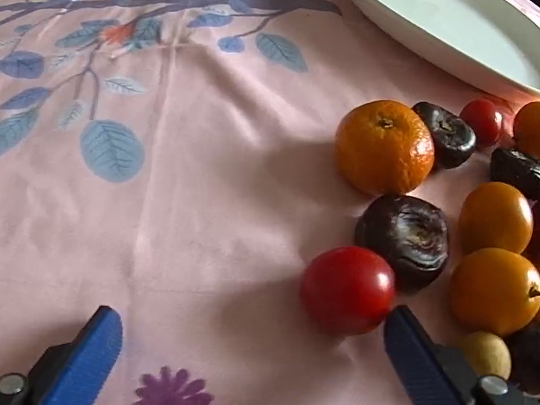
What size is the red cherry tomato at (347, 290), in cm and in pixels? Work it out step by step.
Actual size ≈ 2.9 cm
Edge pixels: (347, 246), (347, 334)
Apparent size = 334 - 246 = 88 px
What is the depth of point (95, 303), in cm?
12.1
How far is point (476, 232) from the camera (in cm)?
13.8
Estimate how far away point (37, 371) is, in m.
0.072
